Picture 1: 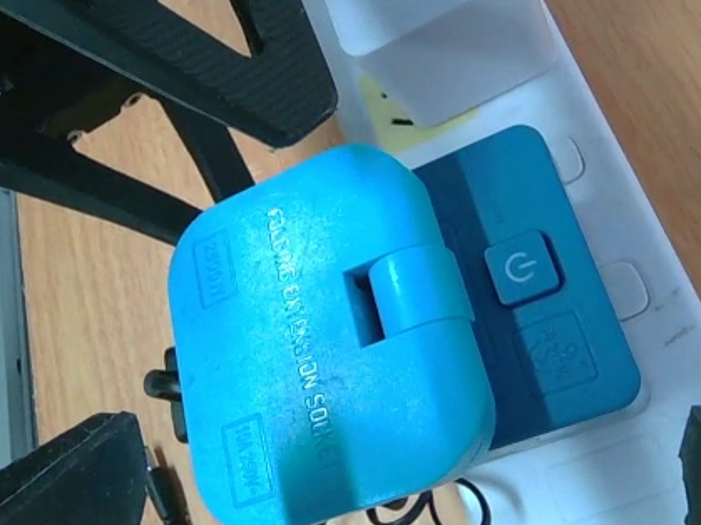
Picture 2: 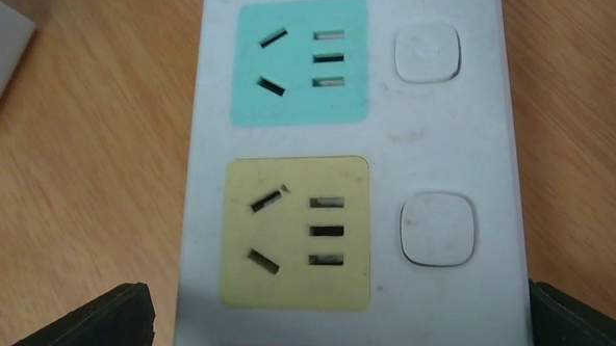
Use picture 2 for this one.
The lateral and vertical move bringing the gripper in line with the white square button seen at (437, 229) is 0.02 m right and 0.02 m up.
